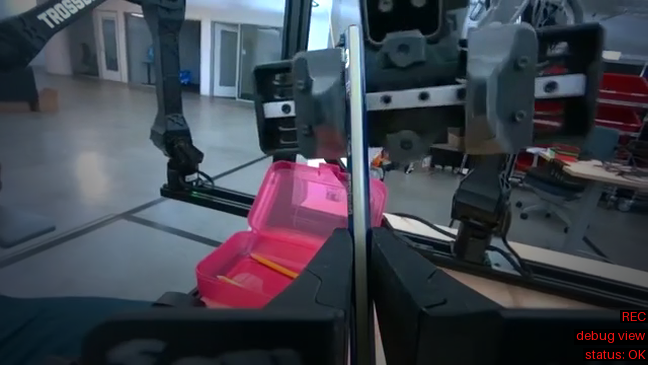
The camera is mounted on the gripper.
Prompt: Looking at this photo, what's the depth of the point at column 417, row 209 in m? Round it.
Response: 3.0

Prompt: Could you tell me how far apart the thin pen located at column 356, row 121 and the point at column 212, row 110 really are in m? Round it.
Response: 5.5

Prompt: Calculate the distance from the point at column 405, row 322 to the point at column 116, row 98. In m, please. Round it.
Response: 6.4

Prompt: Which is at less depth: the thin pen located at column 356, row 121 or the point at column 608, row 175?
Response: thin pen located at column 356, row 121

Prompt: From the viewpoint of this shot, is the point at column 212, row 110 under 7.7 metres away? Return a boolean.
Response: true

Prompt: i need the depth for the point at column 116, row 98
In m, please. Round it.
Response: 5.3

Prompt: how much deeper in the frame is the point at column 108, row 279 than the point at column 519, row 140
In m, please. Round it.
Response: 1.5

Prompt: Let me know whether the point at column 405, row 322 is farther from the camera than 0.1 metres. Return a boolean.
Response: false

